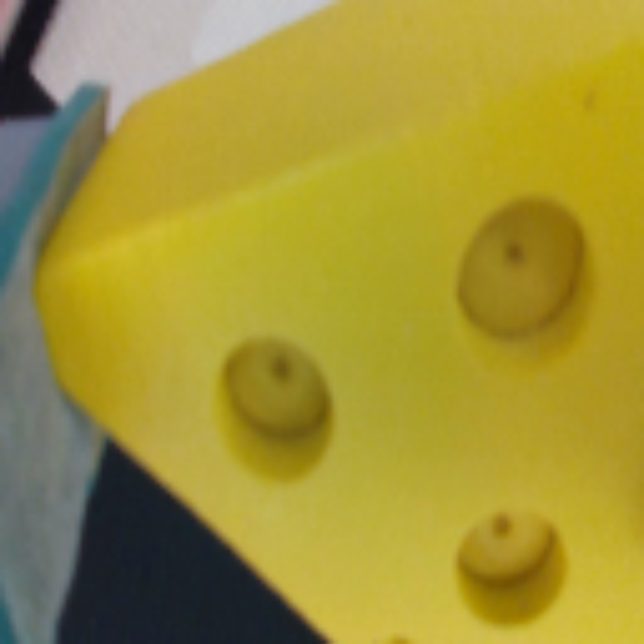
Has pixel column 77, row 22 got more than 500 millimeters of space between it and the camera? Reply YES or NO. NO.
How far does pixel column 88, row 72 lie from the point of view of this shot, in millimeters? 215 millimeters.
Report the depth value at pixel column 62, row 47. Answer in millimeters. 211 millimeters.
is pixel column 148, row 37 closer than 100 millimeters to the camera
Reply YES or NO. NO.
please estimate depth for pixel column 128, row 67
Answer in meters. 0.217 meters.
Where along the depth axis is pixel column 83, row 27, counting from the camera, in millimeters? 211 millimeters.
